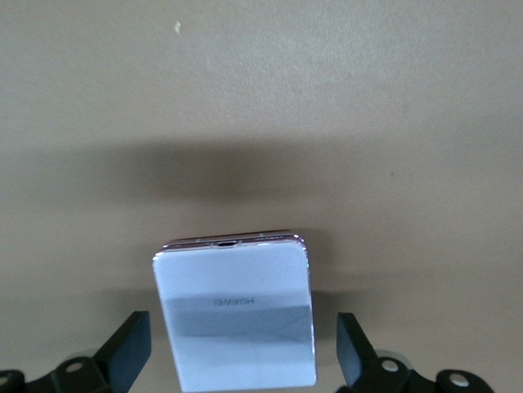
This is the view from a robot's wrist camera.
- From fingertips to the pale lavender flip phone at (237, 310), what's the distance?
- 1.3 cm.
